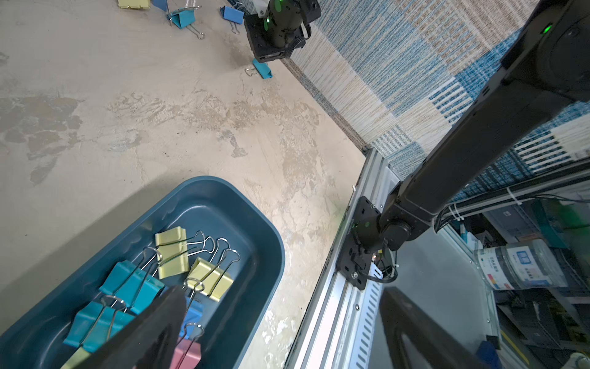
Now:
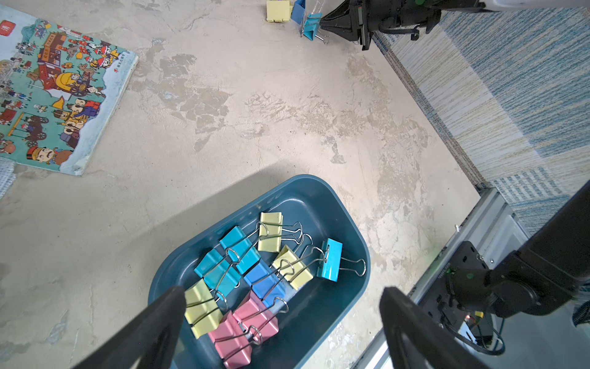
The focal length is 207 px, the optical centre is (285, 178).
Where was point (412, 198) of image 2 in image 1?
[315, 172]
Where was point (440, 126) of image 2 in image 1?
[327, 105]
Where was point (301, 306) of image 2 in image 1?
[227, 315]
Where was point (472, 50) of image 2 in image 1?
[334, 36]
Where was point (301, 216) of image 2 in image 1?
[207, 221]
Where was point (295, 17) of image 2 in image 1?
[157, 4]
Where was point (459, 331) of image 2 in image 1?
[369, 272]
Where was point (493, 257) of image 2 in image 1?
[382, 202]
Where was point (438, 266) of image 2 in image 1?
[346, 224]
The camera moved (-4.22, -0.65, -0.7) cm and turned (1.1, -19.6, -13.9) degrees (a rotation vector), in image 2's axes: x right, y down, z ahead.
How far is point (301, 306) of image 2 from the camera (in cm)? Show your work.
In image 1: (227, 315)
Lens distortion: small, but non-square pixels can throw off triangulation
Depth ≈ 28.7 cm
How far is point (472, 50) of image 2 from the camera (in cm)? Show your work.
In image 1: (334, 36)
Lens distortion: small, but non-square pixels can throw off triangulation
Depth ≈ 45.6 cm
